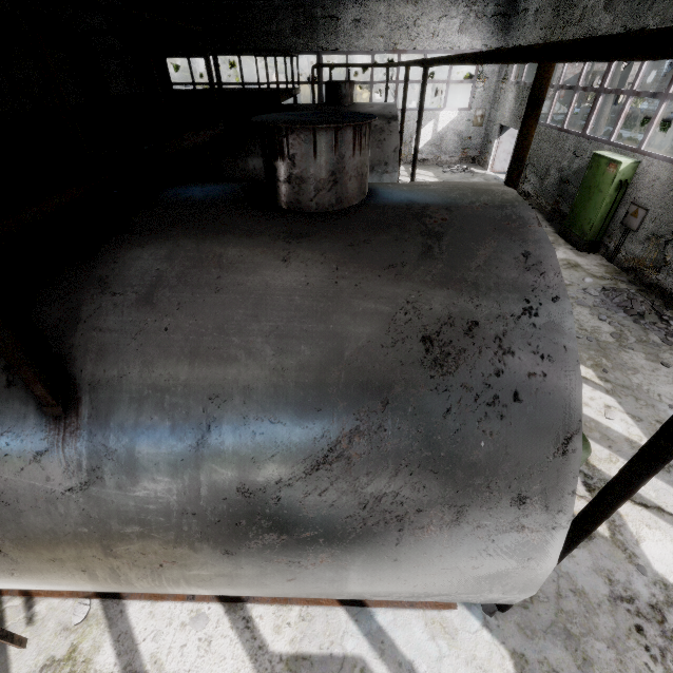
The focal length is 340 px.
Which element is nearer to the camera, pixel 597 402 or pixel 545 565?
pixel 545 565

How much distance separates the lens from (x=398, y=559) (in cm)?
187

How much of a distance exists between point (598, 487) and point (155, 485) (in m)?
5.38

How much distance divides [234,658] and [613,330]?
8549 mm

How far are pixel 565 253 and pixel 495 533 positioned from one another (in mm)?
10919

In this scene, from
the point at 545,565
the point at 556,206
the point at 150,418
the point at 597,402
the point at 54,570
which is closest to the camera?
the point at 150,418

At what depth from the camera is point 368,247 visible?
1932 millimetres

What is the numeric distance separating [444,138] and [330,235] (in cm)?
2077

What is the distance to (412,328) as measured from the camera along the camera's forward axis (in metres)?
1.74

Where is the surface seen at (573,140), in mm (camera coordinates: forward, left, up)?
(11307, -7927, 6555)

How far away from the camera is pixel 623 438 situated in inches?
201

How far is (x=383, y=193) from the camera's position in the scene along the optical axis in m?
2.33

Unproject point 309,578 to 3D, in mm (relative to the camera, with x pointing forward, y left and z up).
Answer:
(2022, 162, -1449)

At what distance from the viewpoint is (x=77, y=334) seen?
5.82 feet

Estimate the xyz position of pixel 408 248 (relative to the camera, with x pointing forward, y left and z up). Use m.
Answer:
(1.92, -0.41, 0.50)

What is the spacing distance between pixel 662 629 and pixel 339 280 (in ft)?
15.9

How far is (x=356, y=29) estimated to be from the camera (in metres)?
16.2

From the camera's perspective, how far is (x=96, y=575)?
2.08 metres

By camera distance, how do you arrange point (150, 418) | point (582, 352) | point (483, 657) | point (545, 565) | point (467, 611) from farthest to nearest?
point (582, 352) > point (467, 611) > point (483, 657) > point (545, 565) > point (150, 418)

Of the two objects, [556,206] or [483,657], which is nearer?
[483,657]

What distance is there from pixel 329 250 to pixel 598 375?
6.53 metres

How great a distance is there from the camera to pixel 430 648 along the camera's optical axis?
10.8 feet

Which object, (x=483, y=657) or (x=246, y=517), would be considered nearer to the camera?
(x=246, y=517)
